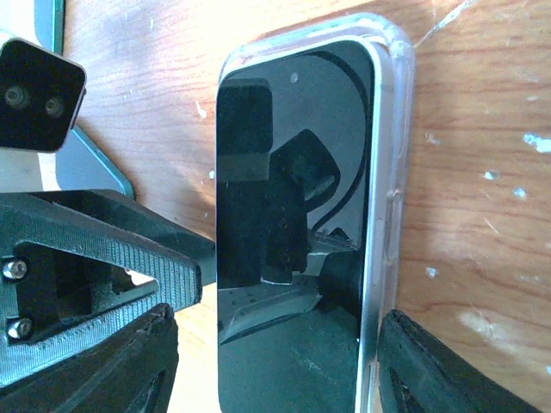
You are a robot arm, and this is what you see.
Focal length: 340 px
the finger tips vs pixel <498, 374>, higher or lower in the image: higher
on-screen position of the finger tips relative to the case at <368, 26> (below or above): below
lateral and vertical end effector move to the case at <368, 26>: 25 mm right, then 74 mm up
